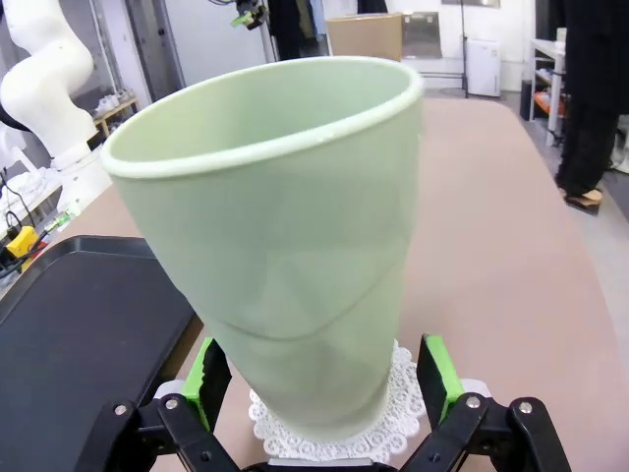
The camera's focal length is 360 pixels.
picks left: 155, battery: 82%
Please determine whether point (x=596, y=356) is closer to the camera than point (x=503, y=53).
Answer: Yes.
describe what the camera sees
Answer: A pale green cup stands on a white lacy doily between the gripper's fingers, with a black tray to the left on a pinkish-brown table and a white robot arm in the background.
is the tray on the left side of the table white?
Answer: No, it's black.
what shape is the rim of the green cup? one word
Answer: Round
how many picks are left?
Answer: 155 picks
